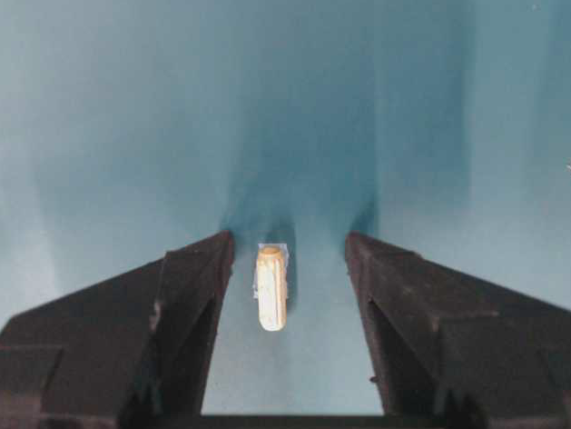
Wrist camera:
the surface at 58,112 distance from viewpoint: 172mm
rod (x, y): 270,288
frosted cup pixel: Not in view
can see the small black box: N
